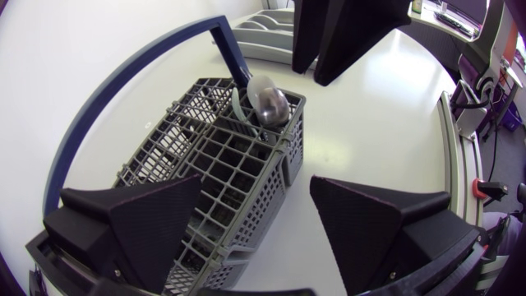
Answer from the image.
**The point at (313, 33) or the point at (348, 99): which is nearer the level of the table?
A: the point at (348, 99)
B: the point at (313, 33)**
A: the point at (348, 99)

